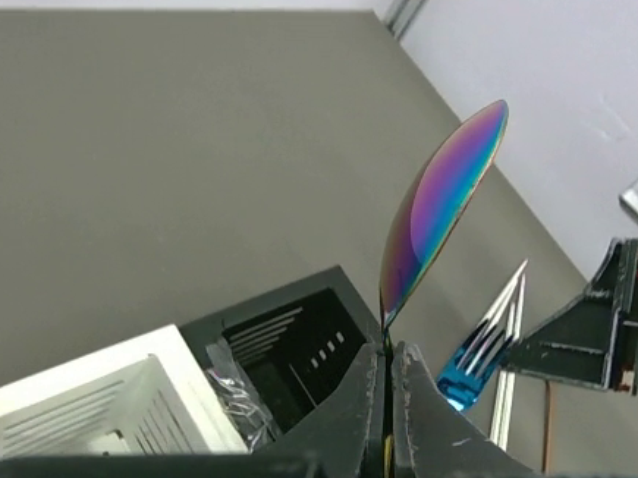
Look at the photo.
From where this photo was taken, how far away is the iridescent spoon seen at (x=440, y=210), in cm? ~11.7 centimetres
What's nearer the camera in this picture, pixel (x=514, y=150) or pixel (x=34, y=403)? pixel (x=34, y=403)
Which sits further from the lens, pixel (x=72, y=148) or pixel (x=294, y=140)? pixel (x=294, y=140)
What distance is there between the iridescent spoon seen at (x=440, y=210) and pixel (x=294, y=140), in cm? ~49.3 centimetres
dist pixel (x=514, y=150) to pixel (x=455, y=35), in cm? ~18.0 centimetres
From the viewpoint of this shot, is pixel (x=455, y=35) under 55 centimetres away? no
